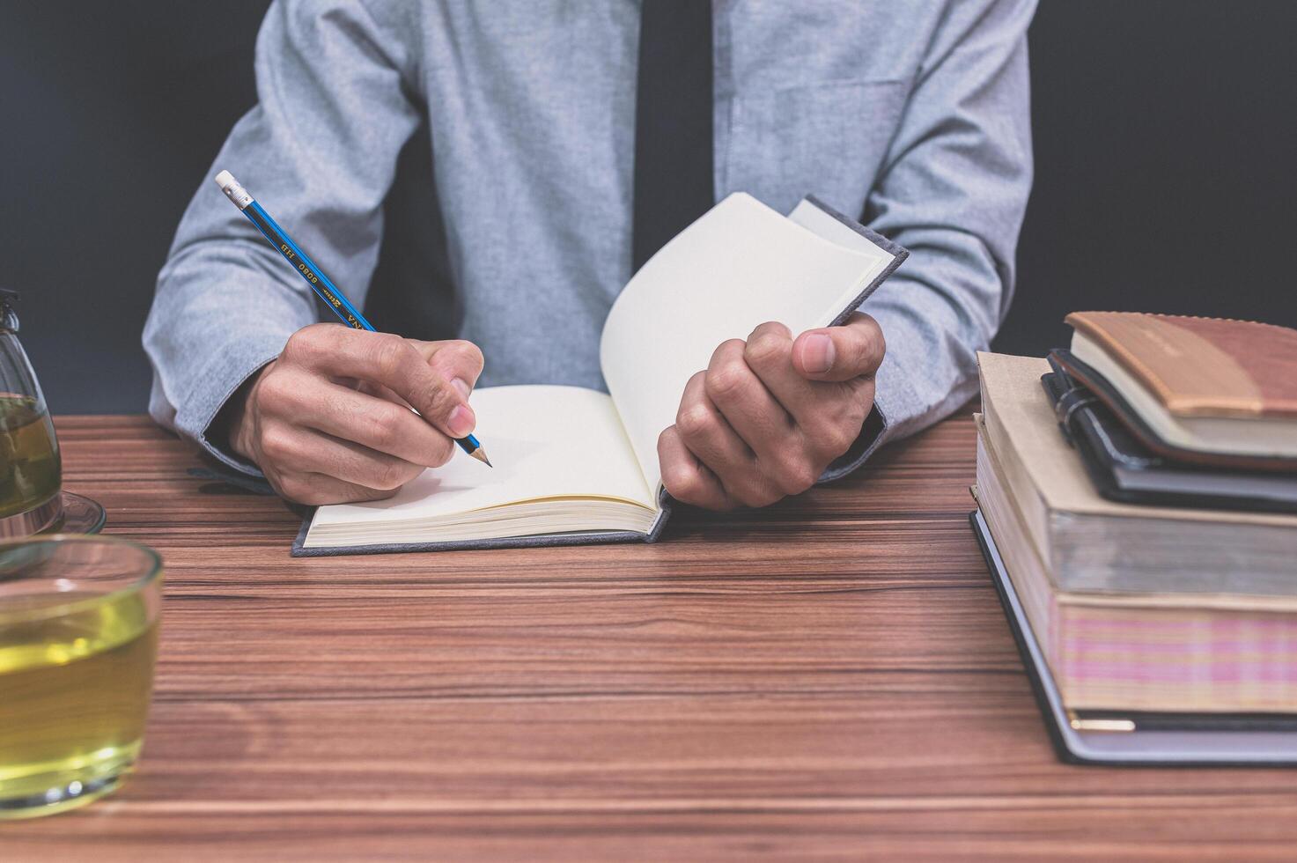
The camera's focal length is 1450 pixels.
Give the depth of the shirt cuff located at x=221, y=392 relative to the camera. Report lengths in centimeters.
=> ~64.3 cm.
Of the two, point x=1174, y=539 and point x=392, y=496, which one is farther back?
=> Point x=392, y=496.
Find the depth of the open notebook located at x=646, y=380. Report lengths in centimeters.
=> ~64.4 cm.
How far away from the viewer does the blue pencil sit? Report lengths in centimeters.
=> ~62.6 cm.
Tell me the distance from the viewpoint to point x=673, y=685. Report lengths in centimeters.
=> ~47.5 cm.
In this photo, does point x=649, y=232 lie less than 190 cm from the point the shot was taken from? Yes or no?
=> Yes.
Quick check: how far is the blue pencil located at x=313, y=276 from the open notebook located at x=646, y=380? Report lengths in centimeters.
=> ~15.1 cm.
